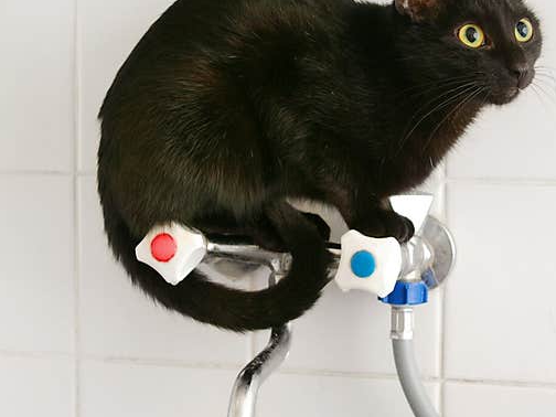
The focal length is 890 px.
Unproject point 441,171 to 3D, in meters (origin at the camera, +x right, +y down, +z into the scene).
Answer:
(0.16, -0.04, 0.87)

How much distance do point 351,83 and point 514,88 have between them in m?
0.13

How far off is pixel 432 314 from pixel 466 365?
0.06 meters

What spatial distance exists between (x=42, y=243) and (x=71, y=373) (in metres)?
0.15

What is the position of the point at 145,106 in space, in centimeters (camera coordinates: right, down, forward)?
(-11, -9, 75)

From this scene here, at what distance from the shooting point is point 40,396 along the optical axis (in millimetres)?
1013

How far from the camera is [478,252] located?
2.85ft

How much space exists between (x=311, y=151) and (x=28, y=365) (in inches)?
18.2

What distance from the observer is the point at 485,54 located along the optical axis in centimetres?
71

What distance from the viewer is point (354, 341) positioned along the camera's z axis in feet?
2.98

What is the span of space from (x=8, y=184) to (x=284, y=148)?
40 cm

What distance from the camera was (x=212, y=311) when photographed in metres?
0.77

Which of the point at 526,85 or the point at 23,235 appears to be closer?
the point at 526,85

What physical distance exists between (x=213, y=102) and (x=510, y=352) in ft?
1.27

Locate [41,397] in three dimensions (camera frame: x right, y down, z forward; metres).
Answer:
(-0.26, 0.21, 1.01)

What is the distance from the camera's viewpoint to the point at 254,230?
30.6 inches

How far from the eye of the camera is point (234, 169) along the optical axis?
0.74 metres

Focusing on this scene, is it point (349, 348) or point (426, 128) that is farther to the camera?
point (349, 348)

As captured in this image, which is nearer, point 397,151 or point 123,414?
point 397,151

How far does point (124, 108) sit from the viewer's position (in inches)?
30.5

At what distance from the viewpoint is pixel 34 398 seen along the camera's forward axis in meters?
1.01
